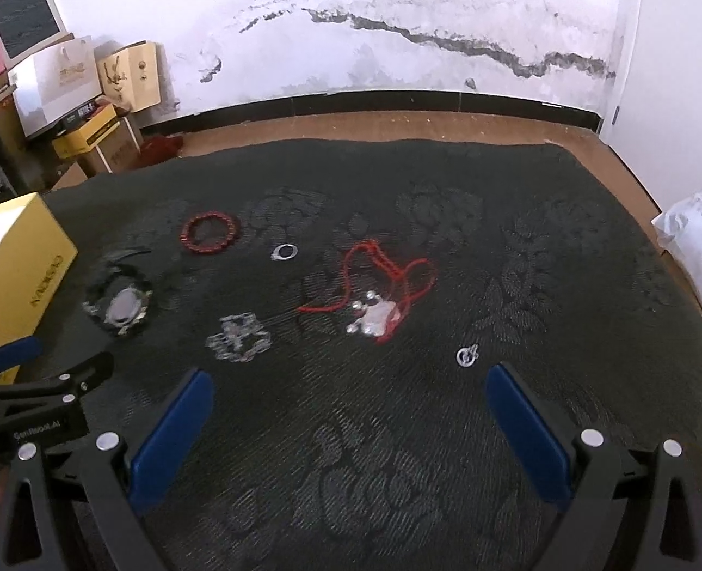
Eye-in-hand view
the point at 311,80 z distance from camera (centimetres) = 132.2
lens-to-point at 564,185 distance (centimetres) = 33.7
the point at 462,518 distance from viewpoint (centimetres) = 15.8
camera range to the point at 552,116 (centimetres) = 131.0
